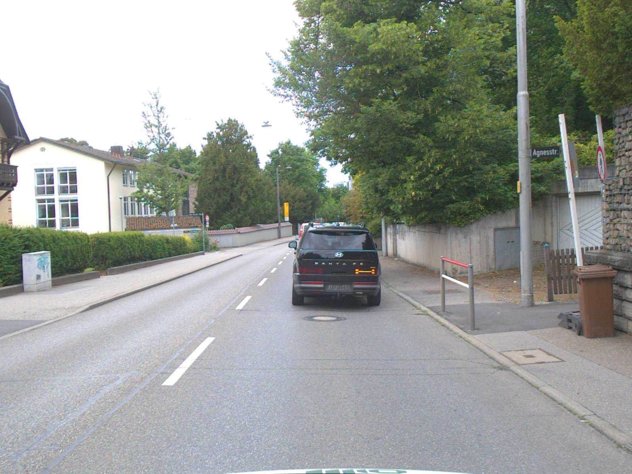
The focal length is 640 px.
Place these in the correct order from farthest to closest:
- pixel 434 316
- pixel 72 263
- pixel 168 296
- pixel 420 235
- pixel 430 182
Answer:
1. pixel 420 235
2. pixel 72 263
3. pixel 430 182
4. pixel 168 296
5. pixel 434 316

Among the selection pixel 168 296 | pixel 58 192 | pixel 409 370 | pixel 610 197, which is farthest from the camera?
pixel 58 192

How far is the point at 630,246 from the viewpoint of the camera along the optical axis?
878 cm

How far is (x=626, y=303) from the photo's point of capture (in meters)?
8.67

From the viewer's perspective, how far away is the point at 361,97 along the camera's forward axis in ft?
68.4

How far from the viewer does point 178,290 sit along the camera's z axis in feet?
63.2

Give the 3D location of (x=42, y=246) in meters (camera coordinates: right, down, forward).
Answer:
(-8.43, 0.28, 19.75)

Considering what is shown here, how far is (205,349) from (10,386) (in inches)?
95.4

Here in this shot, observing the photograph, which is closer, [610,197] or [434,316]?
[610,197]

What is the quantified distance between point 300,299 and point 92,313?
4.82 metres

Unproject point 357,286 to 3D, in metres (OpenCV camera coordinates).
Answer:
(0.82, 0.93, 12.47)

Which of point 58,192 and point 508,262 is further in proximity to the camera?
point 58,192

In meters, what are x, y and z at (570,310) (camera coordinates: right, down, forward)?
(4.35, 1.20, 10.84)

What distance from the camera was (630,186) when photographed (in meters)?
8.74

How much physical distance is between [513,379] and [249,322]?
5.61 metres

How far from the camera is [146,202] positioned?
6301 cm

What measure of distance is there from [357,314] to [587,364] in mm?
5825

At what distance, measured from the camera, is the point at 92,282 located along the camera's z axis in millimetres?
23285

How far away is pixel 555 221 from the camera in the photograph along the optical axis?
20306 millimetres

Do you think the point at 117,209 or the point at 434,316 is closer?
the point at 434,316

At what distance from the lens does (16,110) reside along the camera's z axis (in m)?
36.1

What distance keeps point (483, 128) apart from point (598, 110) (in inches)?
335

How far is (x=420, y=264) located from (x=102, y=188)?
43117 mm
